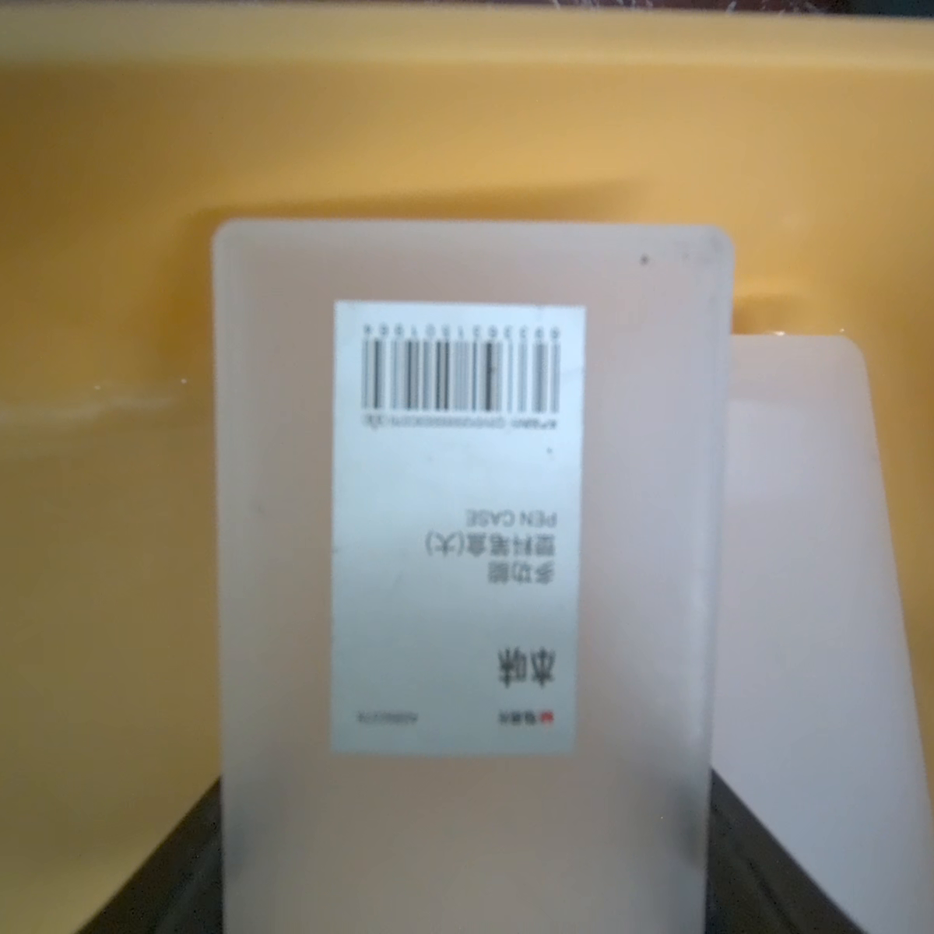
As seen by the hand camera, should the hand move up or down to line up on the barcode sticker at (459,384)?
Nudge it up.

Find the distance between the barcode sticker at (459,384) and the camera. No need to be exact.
Roughly 0.07 m.

